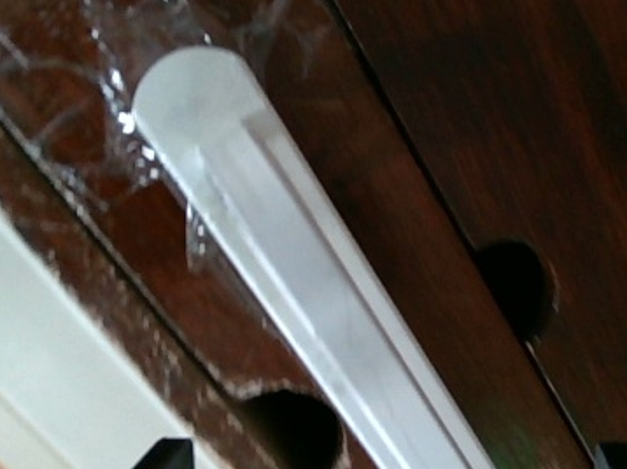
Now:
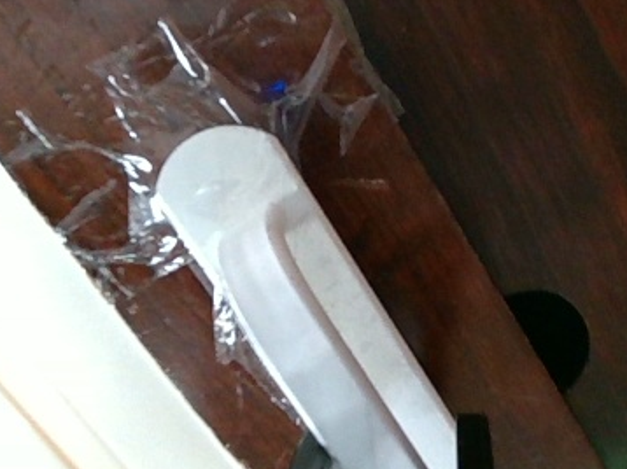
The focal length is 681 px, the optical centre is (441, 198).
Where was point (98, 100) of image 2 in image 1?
[74, 20]
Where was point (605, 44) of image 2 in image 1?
out of view
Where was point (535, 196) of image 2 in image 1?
[508, 146]
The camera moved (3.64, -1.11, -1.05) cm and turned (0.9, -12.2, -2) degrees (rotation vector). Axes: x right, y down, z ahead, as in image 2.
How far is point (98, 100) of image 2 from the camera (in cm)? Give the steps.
In image 1: (74, 20)
Lens distortion: small
With the camera's turn undone = (74, 20) rotated by (-0.9, 12.2, 2) degrees = (251, 36)
Disparity in x = 251 − 98 = 153 px
Pixels from centre = 251 − 441 = -190 px
Depth = (focal length × move right − pixels from centre × move ahead) ÷ disparity = (681 × 3.64 − (-190) × (-1.05)) ÷ 153 = (2478.84 − 199.5) ÷ 153 = 2279.34 ÷ 153 = 14.9 cm
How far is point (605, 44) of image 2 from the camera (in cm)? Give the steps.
In image 1: out of view, so can't triangulate
Estimated depth ≈ 20.6 cm
